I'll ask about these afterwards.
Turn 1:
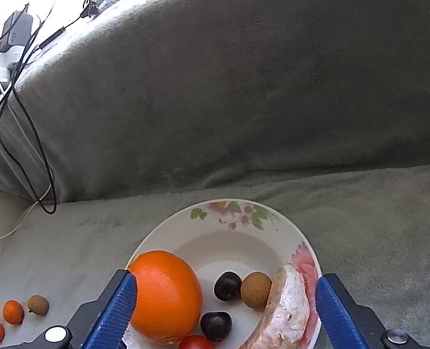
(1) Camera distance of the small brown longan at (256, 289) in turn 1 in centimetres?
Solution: 20.4 cm, roughly.
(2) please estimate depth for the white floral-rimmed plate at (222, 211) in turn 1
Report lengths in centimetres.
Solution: 25.6 cm or so.
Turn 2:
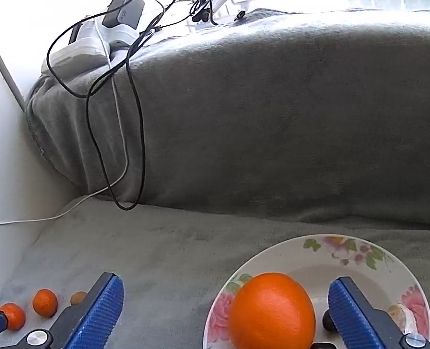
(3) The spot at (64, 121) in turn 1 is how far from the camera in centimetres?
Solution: Approximately 30.0 cm.
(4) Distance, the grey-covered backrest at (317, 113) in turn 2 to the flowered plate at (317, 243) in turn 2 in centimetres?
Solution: I'd say 11.6 cm.
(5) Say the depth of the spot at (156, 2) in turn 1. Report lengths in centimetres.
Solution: 18.8 cm from the camera.
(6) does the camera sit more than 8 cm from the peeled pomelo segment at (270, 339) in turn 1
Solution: Yes.
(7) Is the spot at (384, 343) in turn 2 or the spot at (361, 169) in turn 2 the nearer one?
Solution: The spot at (384, 343) in turn 2 is closest.
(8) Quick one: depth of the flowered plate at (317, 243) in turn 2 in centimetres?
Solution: It's roughly 24.7 cm from the lens.
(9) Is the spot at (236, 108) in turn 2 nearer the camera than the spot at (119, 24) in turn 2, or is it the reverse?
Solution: The closer one is the spot at (236, 108) in turn 2.
